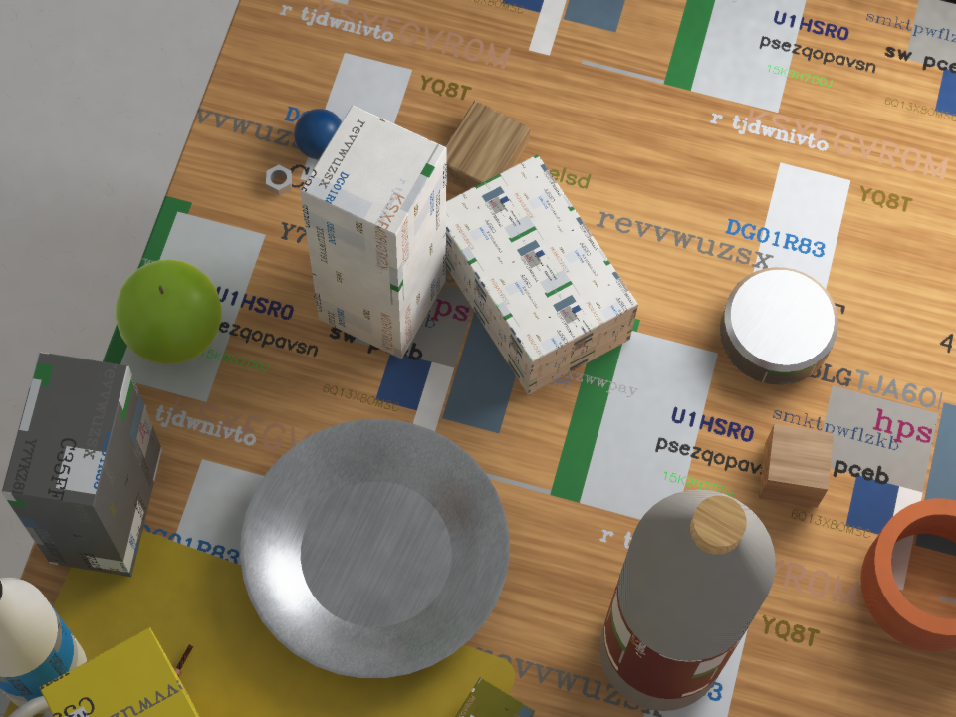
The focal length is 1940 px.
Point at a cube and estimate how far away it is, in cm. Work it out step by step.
Position in the image: (796, 465)
Edges: (790, 503), (802, 428)
Span in the image = sqrt((802 - 790)^2 + (503 - 428)^2) = 76 px
Actual span: about 5.7 cm
Distance from the camera = focal length * actual span / span in the image = 1940 * 5.7 / 76 = 145.5 cm
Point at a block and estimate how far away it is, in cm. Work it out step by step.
Position in the image: (484, 146)
Edges: (460, 187), (504, 115)
Span in the image = sqrt((504 - 460)^2 + (187 - 115)^2) = 84 px
Actual span: about 6.6 cm
Distance from the camera = focal length * actual span / span in the image = 1940 * 6.6 / 84 = 152.4 cm
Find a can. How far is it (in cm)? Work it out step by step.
Position in the image: (779, 326)
Edges: (760, 381), (797, 270)
Span in the image = sqrt((797 - 760)^2 + (381 - 270)^2) = 117 px
Actual span: about 8.9 cm
Distance from the camera = focal length * actual span / span in the image = 1940 * 8.9 / 117 = 147.6 cm
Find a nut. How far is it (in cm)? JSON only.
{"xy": [275, 173], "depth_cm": 150.8}
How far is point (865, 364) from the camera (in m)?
1.463
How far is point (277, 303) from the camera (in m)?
1.473
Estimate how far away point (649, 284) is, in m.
1.485
